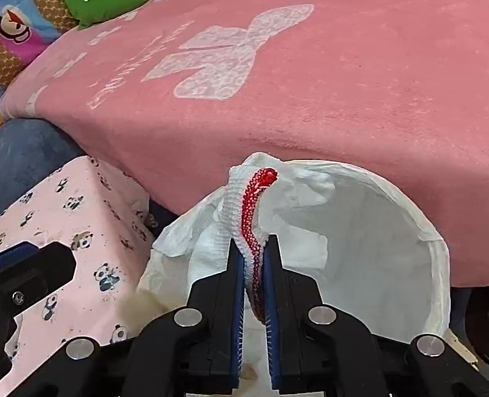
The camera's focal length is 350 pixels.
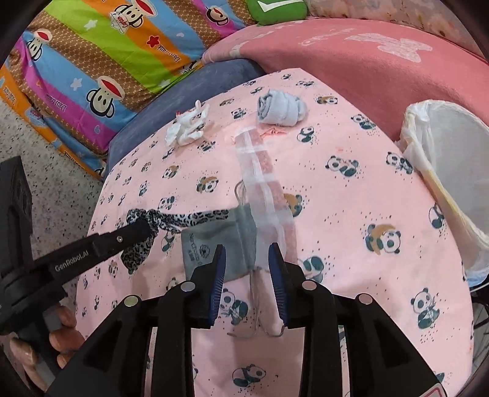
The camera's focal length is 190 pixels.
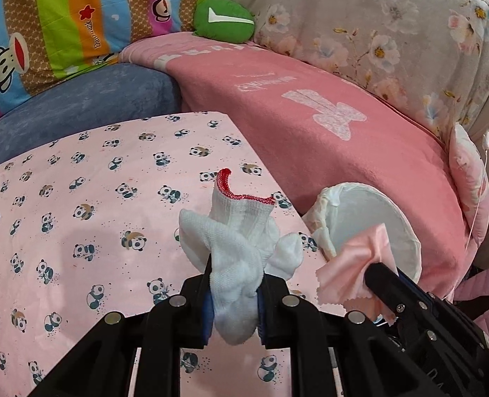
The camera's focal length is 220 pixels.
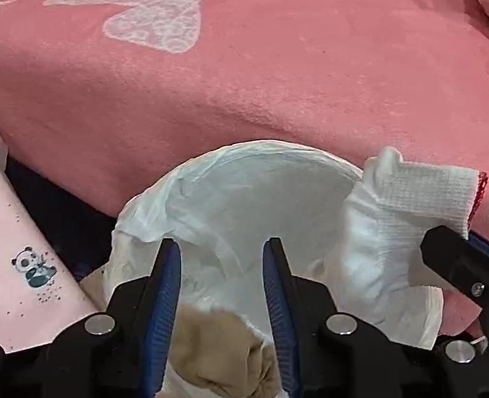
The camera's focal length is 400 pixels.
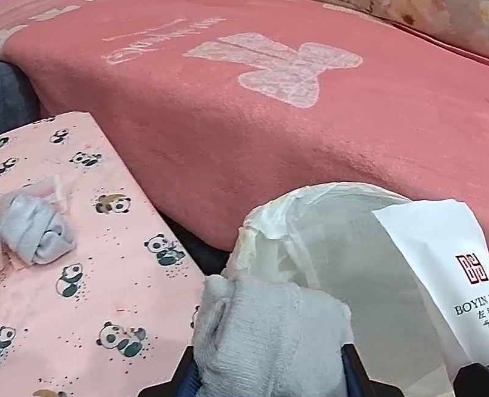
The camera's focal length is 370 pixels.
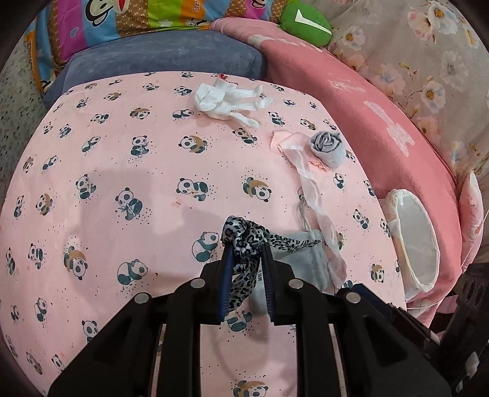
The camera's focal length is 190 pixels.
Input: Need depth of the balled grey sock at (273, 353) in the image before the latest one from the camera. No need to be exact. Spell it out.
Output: nine centimetres
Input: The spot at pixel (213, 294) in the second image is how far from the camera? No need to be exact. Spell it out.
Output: eight centimetres
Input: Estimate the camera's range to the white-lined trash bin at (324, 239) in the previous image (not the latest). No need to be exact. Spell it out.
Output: forty-two centimetres
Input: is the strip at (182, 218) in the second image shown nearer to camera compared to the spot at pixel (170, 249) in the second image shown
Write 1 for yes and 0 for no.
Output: 1
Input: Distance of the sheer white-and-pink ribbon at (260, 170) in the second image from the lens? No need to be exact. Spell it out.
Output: twenty-two centimetres
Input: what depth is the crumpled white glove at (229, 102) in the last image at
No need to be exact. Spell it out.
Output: twenty-four centimetres
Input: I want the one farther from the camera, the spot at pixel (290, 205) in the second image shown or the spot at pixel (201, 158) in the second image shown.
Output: the spot at pixel (201, 158) in the second image shown
